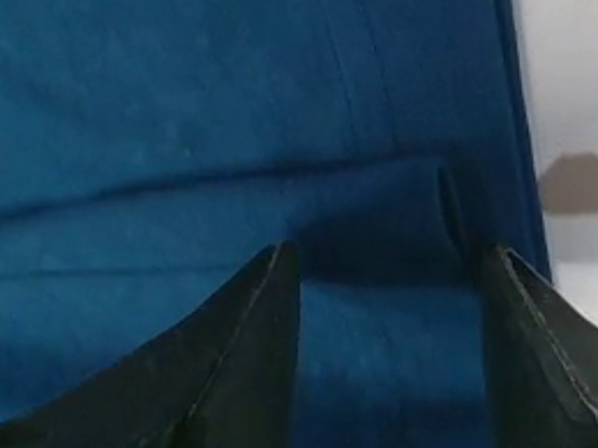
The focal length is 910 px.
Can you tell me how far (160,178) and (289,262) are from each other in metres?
0.033

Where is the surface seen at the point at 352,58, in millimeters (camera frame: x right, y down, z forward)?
(8, -25, 138)

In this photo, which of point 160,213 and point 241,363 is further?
point 160,213

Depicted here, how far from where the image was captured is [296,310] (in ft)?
0.473

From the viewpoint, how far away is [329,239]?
6.04 inches

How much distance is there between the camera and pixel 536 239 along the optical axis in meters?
0.147

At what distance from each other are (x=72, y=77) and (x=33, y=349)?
0.063 m

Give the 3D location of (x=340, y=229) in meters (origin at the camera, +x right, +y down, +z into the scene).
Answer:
(0.007, 0.001, 0.152)

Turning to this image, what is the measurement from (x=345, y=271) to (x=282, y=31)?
0.043 meters

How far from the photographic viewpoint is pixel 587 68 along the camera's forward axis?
131 millimetres

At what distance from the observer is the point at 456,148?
0.141m

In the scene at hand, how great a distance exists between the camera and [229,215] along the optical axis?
158mm

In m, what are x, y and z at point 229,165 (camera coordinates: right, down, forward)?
(-0.011, -0.010, 0.155)

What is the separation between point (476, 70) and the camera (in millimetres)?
133

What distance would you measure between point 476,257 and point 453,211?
0.010m

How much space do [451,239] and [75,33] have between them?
0.069m

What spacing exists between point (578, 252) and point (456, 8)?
0.048 m

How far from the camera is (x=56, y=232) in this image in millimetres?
171

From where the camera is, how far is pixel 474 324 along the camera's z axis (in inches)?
6.19
